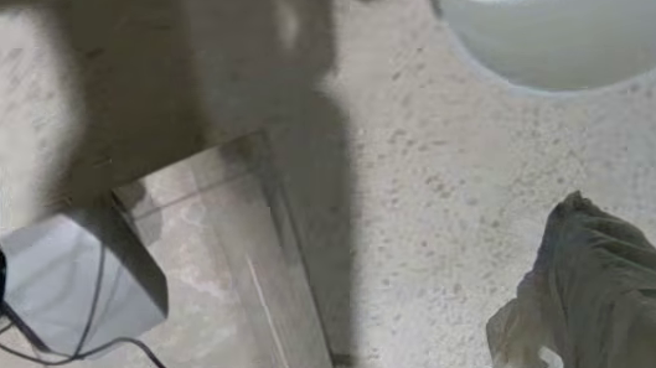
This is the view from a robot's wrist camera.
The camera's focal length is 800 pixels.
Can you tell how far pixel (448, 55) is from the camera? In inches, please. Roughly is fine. 11
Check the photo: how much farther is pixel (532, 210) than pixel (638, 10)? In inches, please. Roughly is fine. 3
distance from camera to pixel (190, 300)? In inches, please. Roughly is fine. 12
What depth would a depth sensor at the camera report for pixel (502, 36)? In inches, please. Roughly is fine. 10
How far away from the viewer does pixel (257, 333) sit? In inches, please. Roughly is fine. 12
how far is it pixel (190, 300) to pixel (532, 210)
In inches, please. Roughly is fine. 5
